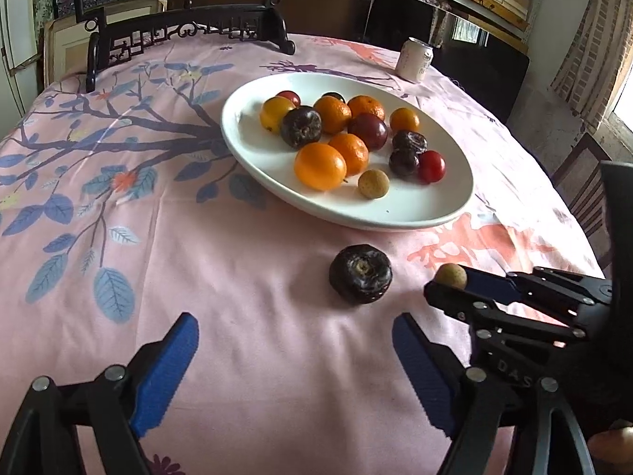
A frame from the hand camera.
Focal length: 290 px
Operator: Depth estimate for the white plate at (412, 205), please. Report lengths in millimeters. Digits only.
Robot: 239
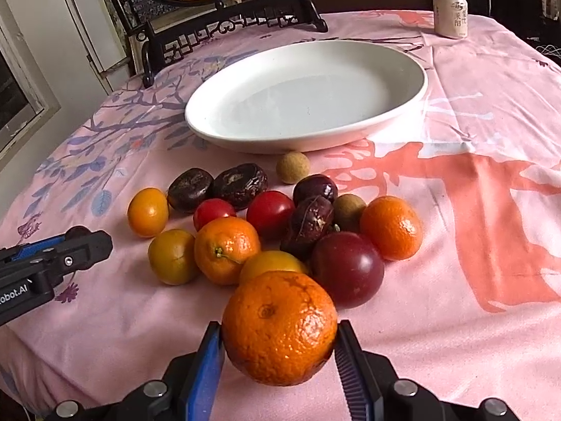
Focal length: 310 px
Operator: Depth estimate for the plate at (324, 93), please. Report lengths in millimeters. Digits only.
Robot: 311
